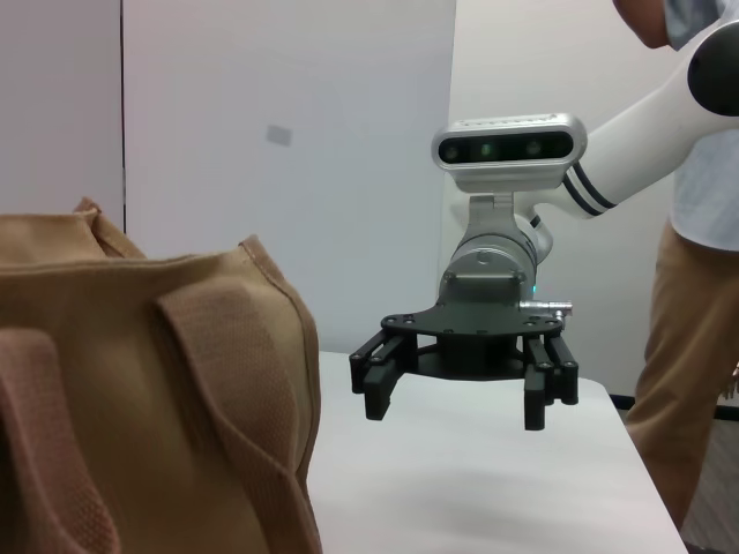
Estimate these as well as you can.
Question: What's the camera's distance to the surface at [613, 498]?
(A) 28.2 cm
(B) 108.9 cm
(C) 14.3 cm
(D) 55.4 cm
Answer: (D)

Question: What's the camera's distance to the surface at [283, 225]?
(A) 151.6 cm
(B) 88.6 cm
Answer: (B)

Question: What's the camera's distance to the surface at [465, 29]?
(A) 187.4 cm
(B) 86.7 cm
Answer: (A)

Question: What's the camera's distance to the surface at [359, 286]?
(A) 48.7 cm
(B) 26.8 cm
(C) 88.6 cm
Answer: (C)

Question: What's the camera's distance to the surface at [171, 173]?
(A) 89.6 cm
(B) 42.6 cm
(C) 188.5 cm
Answer: (A)

Question: What's the camera's distance to the surface at [62, 162]?
(A) 136.8 cm
(B) 78.1 cm
Answer: (B)

Question: Estimate, in the real 3D scene, the distance from the surface at [359, 286] to the surface at [465, 29].
(A) 203.9 cm
(B) 73.8 cm
(C) 122.7 cm
Answer: (C)

Question: Report the point-to-point distance between the surface at [404, 532] and the surface at [283, 225].
(A) 83.7 cm
(B) 48.0 cm
Answer: (B)

